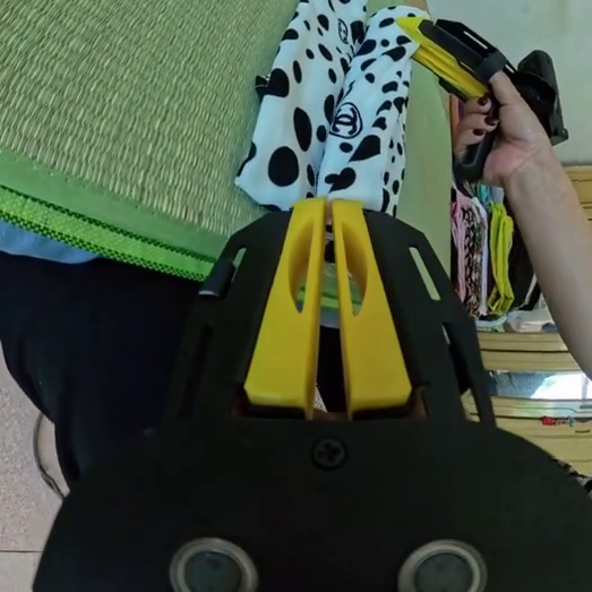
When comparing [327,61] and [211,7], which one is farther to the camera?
[327,61]

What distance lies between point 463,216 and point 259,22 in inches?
58.70

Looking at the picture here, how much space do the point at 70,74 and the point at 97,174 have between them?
73 millimetres

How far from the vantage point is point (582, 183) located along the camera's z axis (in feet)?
6.507

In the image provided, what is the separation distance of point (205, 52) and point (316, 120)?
15.5cm

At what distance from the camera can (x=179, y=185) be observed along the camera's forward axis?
0.236m

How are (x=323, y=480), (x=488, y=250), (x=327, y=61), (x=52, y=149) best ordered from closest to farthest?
(x=323, y=480), (x=52, y=149), (x=327, y=61), (x=488, y=250)

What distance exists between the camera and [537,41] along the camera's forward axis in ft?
3.365

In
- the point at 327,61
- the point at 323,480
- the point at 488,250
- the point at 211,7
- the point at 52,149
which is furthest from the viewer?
the point at 488,250

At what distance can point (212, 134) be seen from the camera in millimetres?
256

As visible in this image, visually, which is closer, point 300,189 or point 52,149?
point 52,149

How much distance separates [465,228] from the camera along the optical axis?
1.445 m

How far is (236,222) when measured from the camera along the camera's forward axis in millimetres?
293

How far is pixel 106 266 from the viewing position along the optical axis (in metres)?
0.226

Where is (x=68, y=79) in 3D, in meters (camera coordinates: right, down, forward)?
(-0.157, -0.128, 0.146)

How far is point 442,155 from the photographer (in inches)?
48.85

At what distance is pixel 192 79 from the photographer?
228mm

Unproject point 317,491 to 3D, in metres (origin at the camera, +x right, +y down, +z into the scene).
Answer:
(0.003, 0.036, 0.053)

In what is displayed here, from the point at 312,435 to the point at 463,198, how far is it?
5.704 feet

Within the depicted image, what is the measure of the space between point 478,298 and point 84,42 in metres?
1.641

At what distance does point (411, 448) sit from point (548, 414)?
2.932 m

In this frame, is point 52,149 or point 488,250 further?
point 488,250

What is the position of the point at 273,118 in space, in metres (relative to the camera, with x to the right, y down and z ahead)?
(-0.024, -0.167, 0.271)
